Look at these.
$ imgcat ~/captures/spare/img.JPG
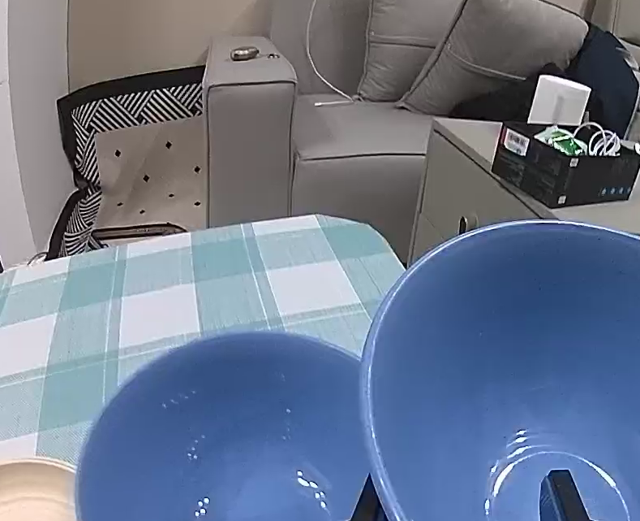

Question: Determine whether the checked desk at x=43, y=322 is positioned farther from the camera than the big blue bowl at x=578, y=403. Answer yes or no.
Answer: Yes.

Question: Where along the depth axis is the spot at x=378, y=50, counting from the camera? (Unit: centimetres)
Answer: About 142.6 centimetres.

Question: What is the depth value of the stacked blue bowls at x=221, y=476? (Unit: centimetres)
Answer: About 26.7 centimetres.

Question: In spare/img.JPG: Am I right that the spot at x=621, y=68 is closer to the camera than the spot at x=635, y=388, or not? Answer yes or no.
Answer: No.

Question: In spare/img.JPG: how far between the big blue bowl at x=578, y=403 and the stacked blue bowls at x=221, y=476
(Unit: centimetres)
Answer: About 20.0 centimetres.

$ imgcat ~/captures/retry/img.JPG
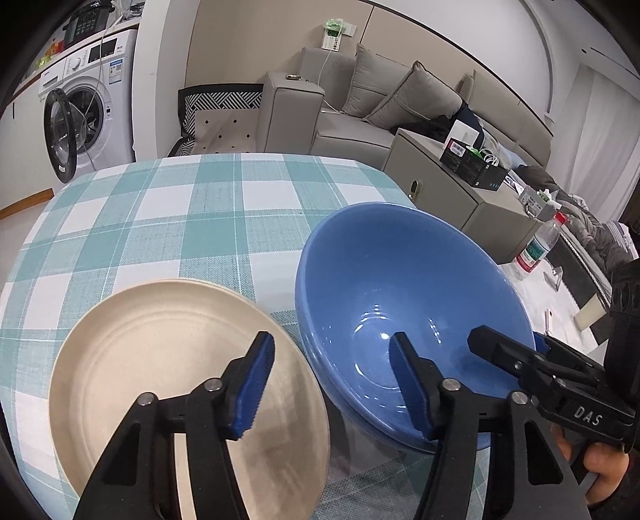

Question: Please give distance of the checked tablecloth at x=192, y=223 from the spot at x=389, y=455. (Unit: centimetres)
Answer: About 30.8 centimetres.

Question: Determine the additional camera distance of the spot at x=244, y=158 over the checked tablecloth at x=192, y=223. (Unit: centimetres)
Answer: About 12.7 centimetres.

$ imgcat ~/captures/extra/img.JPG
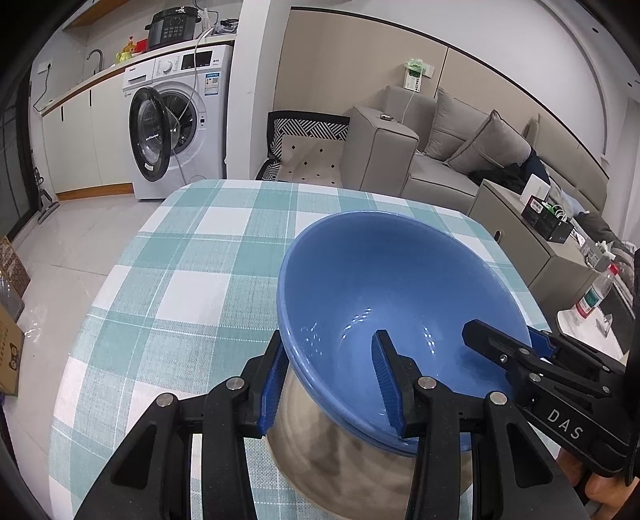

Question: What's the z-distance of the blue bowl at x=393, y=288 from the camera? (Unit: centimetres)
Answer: About 20.4 centimetres.

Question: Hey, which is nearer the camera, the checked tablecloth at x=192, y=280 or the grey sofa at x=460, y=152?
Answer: The checked tablecloth.

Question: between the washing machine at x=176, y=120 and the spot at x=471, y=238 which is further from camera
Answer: The washing machine at x=176, y=120.

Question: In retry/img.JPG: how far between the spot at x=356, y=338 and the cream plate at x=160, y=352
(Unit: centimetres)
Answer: About 15.3 centimetres.

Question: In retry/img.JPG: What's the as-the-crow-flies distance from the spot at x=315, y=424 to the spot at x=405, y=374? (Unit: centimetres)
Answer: About 7.4 centimetres.

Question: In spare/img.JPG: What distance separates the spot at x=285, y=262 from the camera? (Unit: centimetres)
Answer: About 52.4 centimetres.

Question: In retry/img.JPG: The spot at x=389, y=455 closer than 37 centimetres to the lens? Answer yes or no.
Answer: Yes.

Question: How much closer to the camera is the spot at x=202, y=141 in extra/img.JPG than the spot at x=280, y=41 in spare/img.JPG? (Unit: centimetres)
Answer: 56.5 centimetres.

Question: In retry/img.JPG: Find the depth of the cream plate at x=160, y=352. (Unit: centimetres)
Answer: About 14.4 centimetres.

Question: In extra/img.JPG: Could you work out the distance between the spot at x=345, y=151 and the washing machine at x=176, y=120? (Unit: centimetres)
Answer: About 104.1 centimetres.

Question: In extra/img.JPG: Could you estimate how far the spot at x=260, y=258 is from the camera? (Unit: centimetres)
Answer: About 30.3 centimetres.

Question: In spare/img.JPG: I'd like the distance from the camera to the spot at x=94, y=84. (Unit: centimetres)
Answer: About 153.2 centimetres.

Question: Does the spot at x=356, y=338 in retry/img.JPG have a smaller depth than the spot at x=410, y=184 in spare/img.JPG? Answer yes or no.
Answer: Yes.

